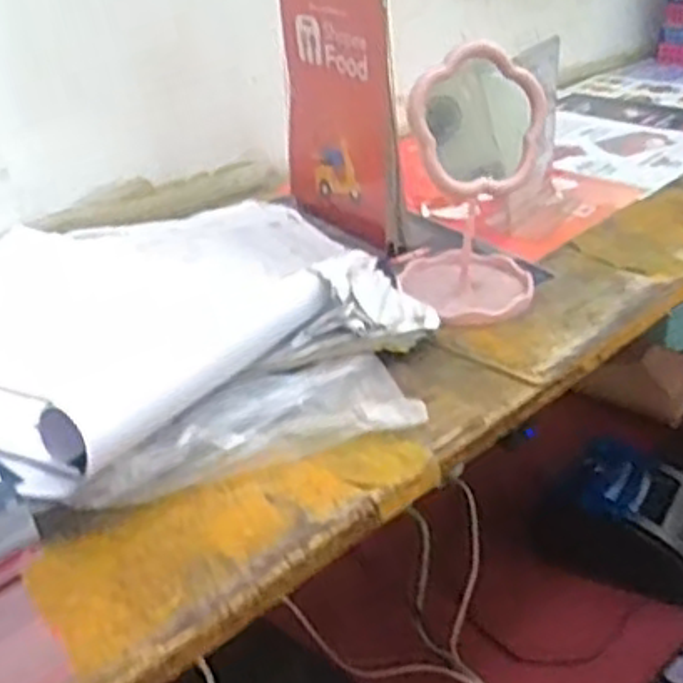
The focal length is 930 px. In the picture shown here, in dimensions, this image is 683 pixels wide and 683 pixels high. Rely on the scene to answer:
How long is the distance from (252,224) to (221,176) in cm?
11.7

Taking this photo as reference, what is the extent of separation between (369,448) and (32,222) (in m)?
0.399

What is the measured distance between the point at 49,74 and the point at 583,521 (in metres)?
0.712

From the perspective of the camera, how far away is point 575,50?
1245mm

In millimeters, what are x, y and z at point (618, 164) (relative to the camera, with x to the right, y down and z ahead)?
(290, -186, 939)

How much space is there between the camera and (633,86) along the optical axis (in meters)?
1.202

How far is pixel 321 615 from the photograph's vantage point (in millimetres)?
923

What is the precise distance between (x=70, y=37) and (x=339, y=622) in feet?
1.902

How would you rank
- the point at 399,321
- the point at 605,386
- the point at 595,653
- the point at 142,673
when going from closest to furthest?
the point at 142,673 < the point at 399,321 < the point at 595,653 < the point at 605,386

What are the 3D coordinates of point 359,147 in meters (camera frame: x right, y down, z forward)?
(0.016, -0.160, 0.762)

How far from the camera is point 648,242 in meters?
0.758

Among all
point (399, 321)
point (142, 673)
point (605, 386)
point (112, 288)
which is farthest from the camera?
point (605, 386)

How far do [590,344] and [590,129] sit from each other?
0.511 m

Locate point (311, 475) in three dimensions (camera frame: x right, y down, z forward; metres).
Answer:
(-0.015, 0.072, 0.521)

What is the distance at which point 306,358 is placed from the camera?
1.920 ft

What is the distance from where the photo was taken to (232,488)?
1.704 ft

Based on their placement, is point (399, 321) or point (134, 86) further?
point (134, 86)

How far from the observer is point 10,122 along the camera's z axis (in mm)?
766

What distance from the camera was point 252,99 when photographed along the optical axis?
0.910 metres

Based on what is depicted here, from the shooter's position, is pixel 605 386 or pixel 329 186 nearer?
pixel 329 186

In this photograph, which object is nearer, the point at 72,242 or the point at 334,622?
the point at 72,242

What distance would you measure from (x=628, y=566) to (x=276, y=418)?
61.3 cm

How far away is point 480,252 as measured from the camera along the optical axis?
2.473 feet
